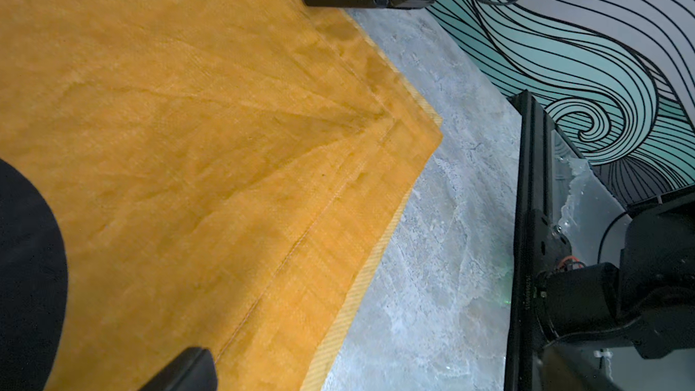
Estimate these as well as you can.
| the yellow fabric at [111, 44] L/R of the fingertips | Left |
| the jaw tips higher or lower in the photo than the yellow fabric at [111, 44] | Lower |
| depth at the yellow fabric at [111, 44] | 185mm |
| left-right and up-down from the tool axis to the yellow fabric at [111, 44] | Left 144mm and up 57mm |
